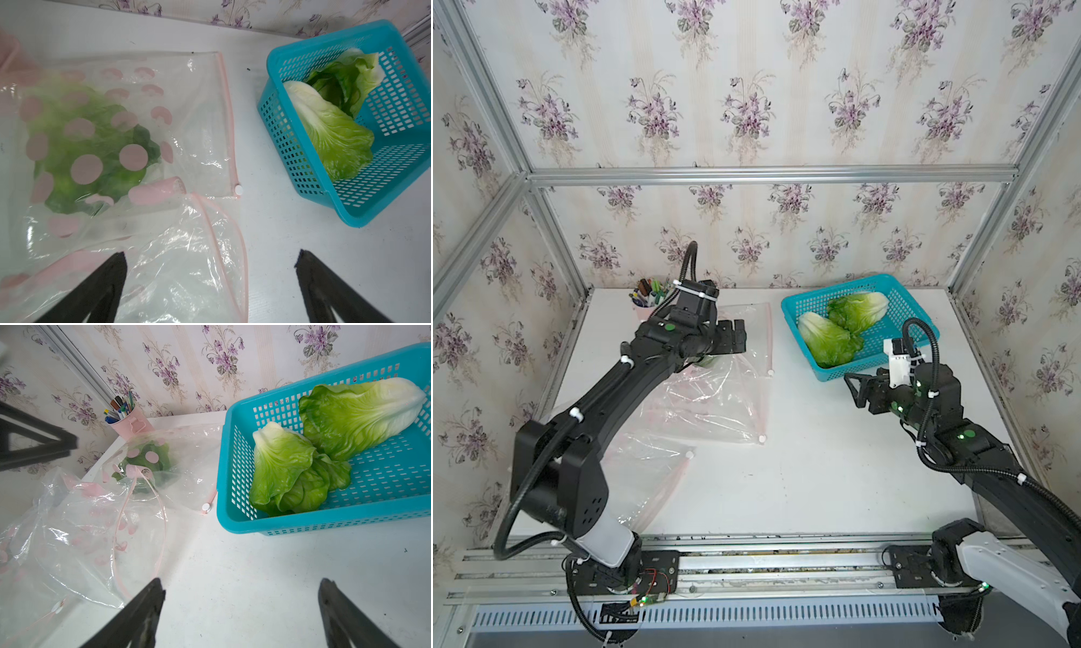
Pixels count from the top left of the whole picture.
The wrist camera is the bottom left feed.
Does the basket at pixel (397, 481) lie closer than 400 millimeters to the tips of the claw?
Yes
